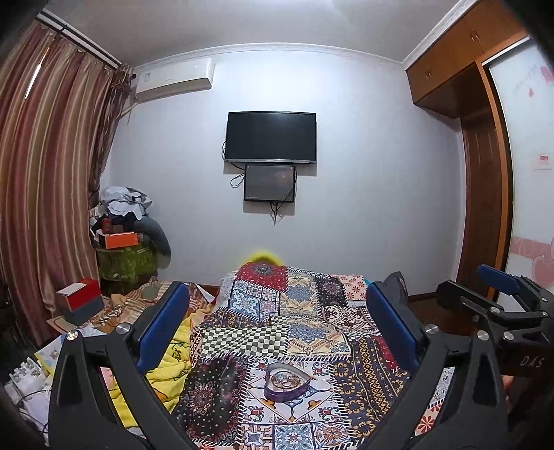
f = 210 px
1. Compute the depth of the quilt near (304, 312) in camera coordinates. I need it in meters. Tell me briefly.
Maybe 0.84 m.
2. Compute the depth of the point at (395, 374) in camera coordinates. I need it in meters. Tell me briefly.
Maybe 0.35 m.
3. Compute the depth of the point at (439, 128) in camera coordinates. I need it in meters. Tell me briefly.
Maybe 1.64 m.
